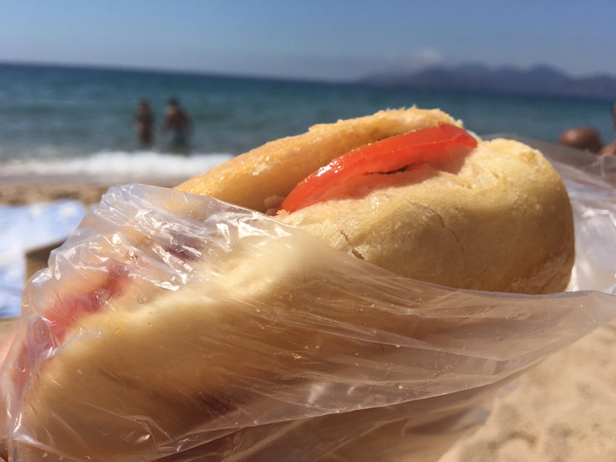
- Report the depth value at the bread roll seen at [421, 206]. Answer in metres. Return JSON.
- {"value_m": 0.20}
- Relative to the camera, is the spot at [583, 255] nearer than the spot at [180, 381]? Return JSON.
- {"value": false}
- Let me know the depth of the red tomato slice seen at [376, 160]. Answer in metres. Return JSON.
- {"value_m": 0.21}
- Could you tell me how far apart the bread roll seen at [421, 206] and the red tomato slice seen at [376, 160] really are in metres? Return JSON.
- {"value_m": 0.02}
